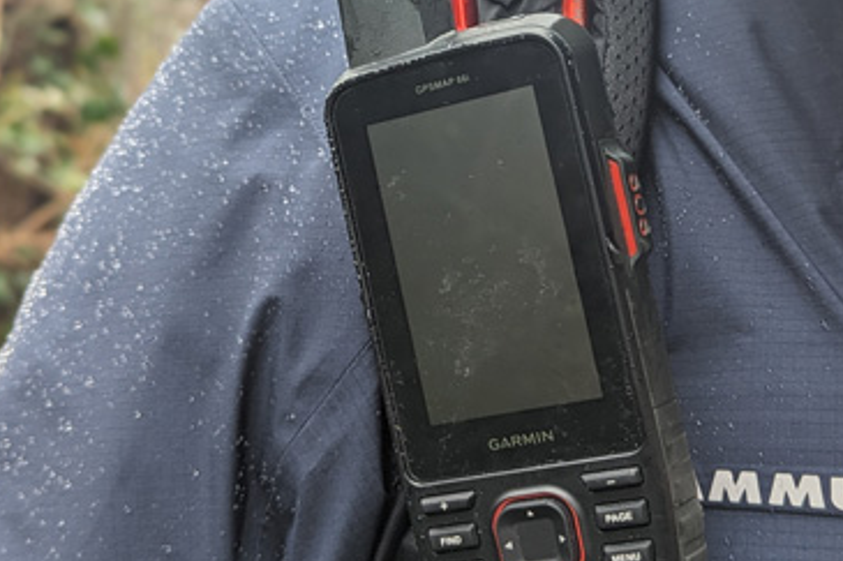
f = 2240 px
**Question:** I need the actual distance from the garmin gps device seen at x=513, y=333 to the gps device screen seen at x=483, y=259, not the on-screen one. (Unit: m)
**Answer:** Just about 0.017 m.

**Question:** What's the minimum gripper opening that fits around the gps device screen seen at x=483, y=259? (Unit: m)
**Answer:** Maybe 0.038 m.

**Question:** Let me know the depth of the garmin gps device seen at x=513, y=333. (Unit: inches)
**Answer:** Its depth is about 19.1 in.

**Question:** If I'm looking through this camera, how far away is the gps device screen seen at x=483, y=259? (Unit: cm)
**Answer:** Roughly 48.6 cm.

